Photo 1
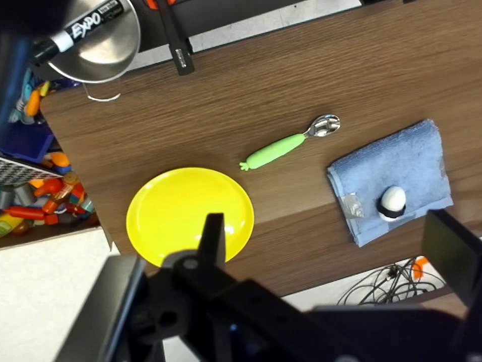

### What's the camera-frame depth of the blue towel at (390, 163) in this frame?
The distance between the camera and the blue towel at (390, 163) comes out to 552 mm.

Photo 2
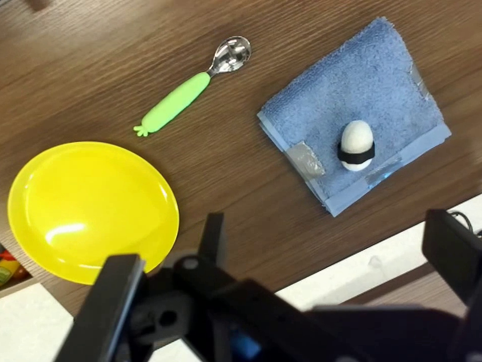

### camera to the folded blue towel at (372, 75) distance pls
The photo places the folded blue towel at (372, 75) at a depth of 396 mm.

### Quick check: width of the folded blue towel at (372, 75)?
Width-wise, the folded blue towel at (372, 75) comes in at 173 mm.

